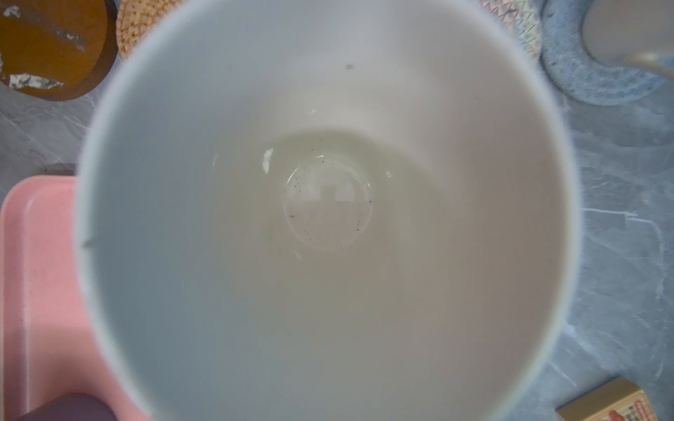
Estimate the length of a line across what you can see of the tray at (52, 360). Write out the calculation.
True size ≈ 17.2 cm
Opposite edges: (70, 176), (74, 392)
Apparent size = √((74 − 70)² + (392 − 176)²) = 216 px
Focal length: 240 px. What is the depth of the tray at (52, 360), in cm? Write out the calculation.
Depth = focal length × true size ÷ apparent size = 240 × 17.2 ÷ 216 = 19.1 cm
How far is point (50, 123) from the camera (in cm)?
20.1
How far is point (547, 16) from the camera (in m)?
0.184
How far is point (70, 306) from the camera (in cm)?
20.0
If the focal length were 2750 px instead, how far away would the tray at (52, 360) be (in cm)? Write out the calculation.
Depth = focal length × true size ÷ apparent size = 2750 × 17.2 ÷ 216 = 219.0 cm
